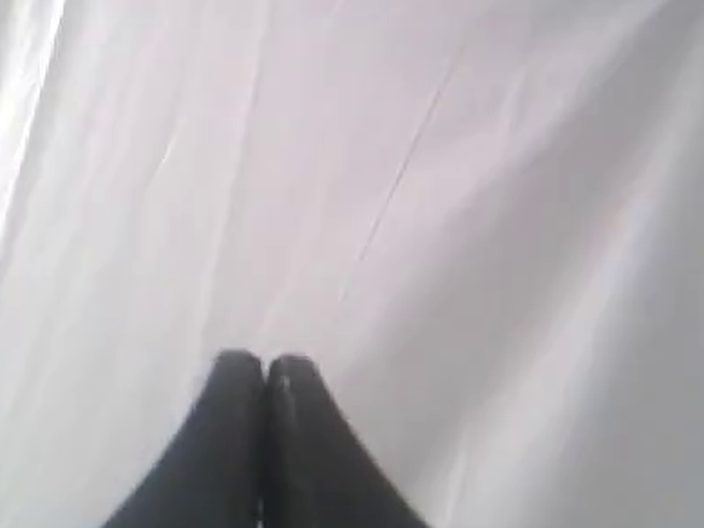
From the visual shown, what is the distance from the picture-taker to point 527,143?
354 millimetres

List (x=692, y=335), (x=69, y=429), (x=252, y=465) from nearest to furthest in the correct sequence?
(x=252, y=465) → (x=692, y=335) → (x=69, y=429)

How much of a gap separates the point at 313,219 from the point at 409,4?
10.6cm

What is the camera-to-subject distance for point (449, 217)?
1.173ft

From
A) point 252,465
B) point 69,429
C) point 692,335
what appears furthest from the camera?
point 69,429

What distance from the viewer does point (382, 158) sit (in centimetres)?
37.9

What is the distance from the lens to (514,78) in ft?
1.198

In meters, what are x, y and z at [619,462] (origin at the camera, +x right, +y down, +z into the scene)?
(0.094, 0.069, 0.332)

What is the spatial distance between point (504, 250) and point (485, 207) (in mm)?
19

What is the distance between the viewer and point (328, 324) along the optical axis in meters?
0.372

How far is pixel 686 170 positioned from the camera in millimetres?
338

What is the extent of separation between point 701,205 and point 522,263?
0.066 meters

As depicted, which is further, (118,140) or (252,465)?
(118,140)

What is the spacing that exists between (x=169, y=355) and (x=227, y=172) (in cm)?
8.6

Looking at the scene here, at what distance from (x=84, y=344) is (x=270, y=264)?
0.323 ft

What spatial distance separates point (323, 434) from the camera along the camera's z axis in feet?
0.322

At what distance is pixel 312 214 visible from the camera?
1.263 ft

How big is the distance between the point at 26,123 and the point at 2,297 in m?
0.090

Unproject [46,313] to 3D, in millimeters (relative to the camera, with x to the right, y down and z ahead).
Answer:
(-145, 24, 417)

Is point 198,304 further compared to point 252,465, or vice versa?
point 198,304

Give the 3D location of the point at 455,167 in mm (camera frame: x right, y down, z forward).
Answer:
(42, -39, 363)

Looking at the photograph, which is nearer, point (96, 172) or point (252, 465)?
point (252, 465)

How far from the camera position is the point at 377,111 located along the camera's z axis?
0.386 metres
